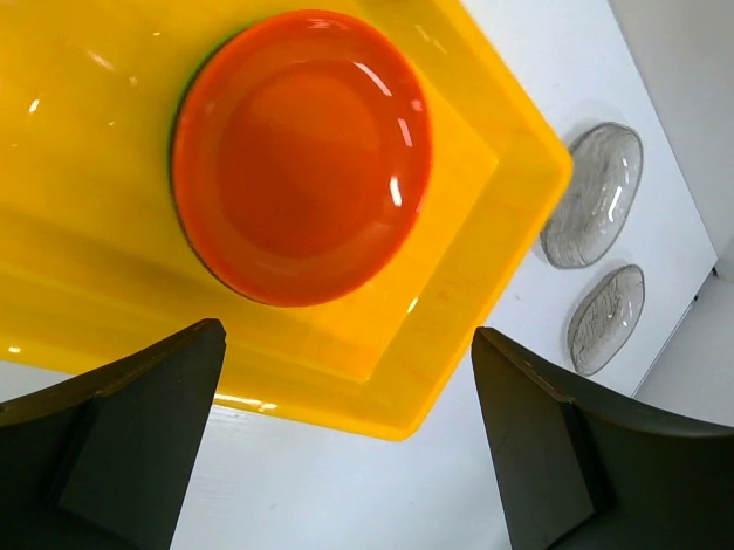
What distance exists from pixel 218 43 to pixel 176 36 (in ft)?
0.067

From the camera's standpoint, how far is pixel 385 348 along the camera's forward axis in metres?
0.383

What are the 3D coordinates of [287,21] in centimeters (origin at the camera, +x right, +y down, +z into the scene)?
(-3.6, -11.5, 20.8)

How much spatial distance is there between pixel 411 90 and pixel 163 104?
0.130 meters

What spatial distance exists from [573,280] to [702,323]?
1.601ft

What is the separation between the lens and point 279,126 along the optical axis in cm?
23.8

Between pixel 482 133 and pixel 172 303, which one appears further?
pixel 482 133

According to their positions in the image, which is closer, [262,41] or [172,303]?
[262,41]

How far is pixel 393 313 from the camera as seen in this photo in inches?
14.69

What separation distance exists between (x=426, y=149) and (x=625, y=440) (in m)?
0.235

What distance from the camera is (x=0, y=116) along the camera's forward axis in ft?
0.643

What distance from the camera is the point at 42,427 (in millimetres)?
68

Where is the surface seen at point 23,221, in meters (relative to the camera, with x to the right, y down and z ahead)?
(-0.162, -0.025, 0.214)

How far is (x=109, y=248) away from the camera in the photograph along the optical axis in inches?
9.42

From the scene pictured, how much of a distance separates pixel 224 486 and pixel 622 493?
13.53 inches

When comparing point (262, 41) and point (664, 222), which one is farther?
point (664, 222)

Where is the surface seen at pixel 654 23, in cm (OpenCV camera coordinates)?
(23.7, -20.7, 37.9)

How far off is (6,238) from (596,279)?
1.814ft

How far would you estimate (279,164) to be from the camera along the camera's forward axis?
24.4cm

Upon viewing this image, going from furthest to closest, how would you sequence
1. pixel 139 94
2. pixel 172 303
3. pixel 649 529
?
pixel 172 303, pixel 139 94, pixel 649 529

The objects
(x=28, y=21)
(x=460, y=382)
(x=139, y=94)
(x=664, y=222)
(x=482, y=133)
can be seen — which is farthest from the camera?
(x=664, y=222)

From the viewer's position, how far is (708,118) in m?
0.449

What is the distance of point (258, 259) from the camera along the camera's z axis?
0.244 meters
